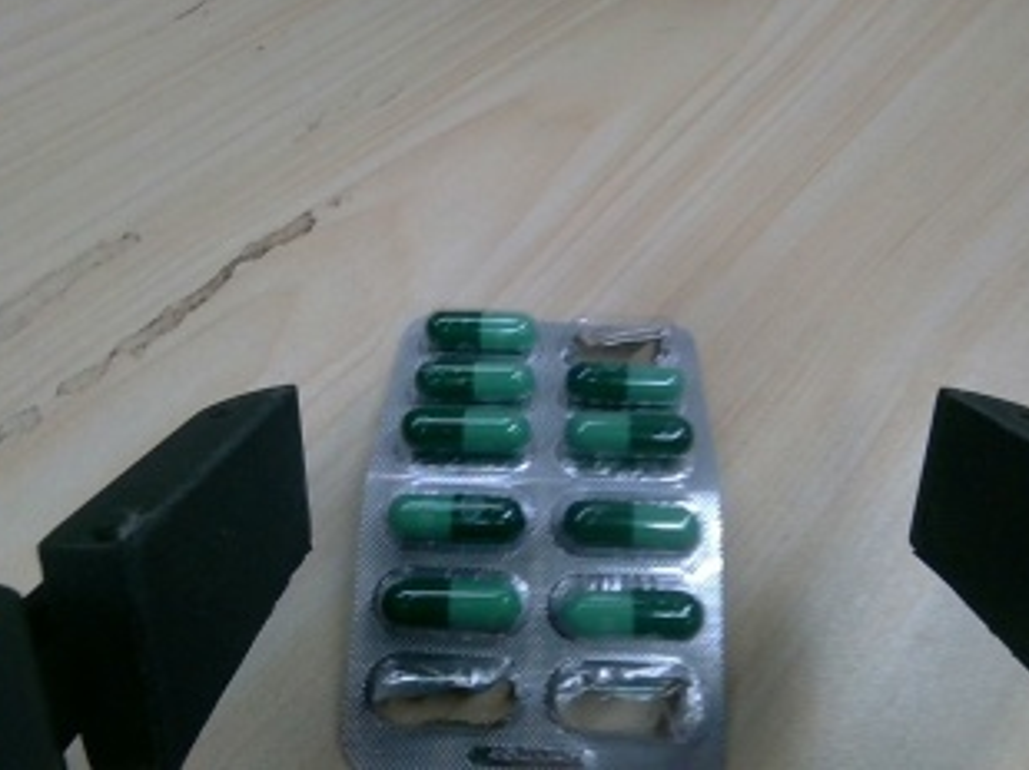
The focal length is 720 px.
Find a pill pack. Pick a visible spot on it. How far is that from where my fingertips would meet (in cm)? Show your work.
Where the fingertips would meet: at (613, 413), depth ≈ 11.2 cm
Pill pack: at (536, 645), depth ≈ 10.8 cm
Ahead = object depth - fingertip depth = 10.8 - 11.2 = -0.4 cm
Right of the fingertips ≈ -1.2 cm
Down from the fingertips ≈ 3.5 cm
Distance = √(ahead² + right² + down²) = √((-0.4)² + (-1.2)² + 3.5²) = 3.7 cm
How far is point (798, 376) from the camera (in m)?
0.140
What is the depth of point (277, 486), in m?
0.088
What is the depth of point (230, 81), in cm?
17.7
